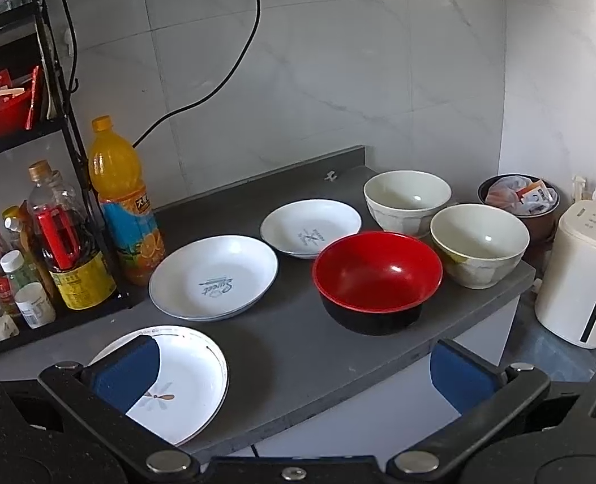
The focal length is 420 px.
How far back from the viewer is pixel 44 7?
50.8 cm

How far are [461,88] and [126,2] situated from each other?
86.1 cm

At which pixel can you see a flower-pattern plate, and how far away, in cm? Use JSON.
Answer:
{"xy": [186, 369], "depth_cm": 50.5}

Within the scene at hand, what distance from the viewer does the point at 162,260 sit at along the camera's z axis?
0.673m

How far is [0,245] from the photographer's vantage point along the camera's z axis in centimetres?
54.7

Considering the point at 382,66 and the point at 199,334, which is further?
the point at 382,66

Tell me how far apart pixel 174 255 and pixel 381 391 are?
15.45 inches

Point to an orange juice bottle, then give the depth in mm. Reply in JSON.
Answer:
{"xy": [124, 205], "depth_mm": 589}

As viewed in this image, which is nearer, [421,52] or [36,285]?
[36,285]

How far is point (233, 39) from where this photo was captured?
2.355ft

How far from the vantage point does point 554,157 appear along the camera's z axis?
1036 mm

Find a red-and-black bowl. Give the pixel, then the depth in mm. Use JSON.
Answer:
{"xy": [377, 279], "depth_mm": 585}

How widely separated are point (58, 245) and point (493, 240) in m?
0.662

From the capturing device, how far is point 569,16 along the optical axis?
2.643 feet

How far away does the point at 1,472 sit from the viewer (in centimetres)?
4.3

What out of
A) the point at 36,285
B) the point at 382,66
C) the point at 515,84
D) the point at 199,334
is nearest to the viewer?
the point at 199,334

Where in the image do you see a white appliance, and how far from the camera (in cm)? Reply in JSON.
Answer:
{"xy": [591, 273], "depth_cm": 65.0}

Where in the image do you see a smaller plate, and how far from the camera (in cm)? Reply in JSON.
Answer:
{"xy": [311, 228], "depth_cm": 75.6}

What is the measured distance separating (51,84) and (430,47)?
849mm

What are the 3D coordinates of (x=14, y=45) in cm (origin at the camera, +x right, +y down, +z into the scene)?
(-46.1, -31.9, 51.3)

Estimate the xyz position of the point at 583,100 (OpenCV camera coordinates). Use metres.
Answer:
(0.758, -0.371, 0.878)

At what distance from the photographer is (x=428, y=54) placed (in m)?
0.934
